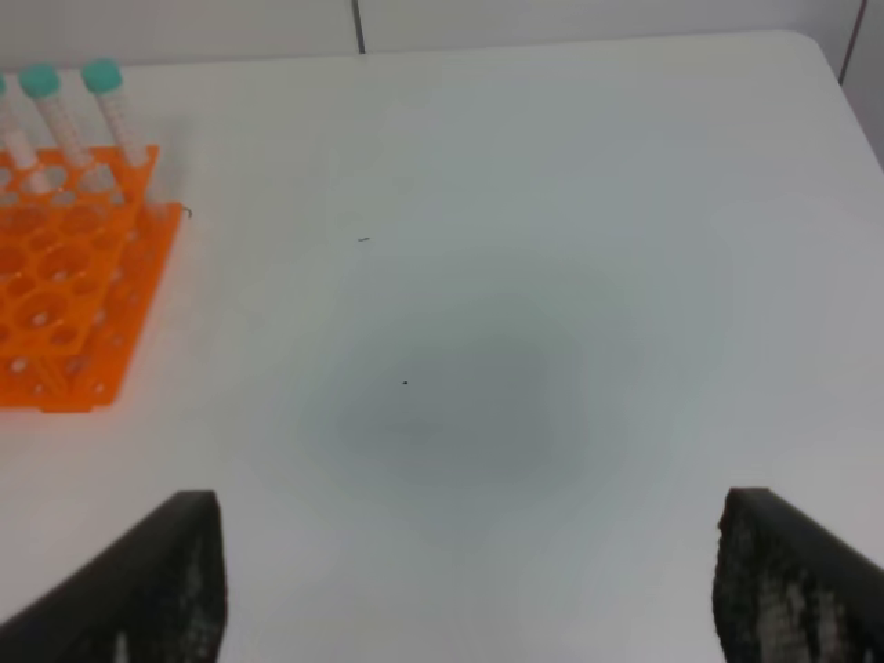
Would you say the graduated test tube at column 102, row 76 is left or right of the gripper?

left

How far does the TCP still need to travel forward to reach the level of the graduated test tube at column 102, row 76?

40.1 centimetres

